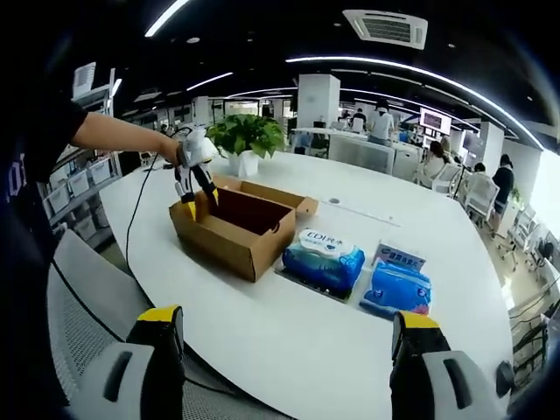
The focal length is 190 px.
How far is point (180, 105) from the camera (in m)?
4.710
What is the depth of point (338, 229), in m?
0.494
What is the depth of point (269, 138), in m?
0.739
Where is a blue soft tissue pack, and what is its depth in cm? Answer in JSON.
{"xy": [329, 262], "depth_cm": 31.4}
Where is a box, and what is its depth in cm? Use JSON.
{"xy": [246, 232], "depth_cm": 46.8}
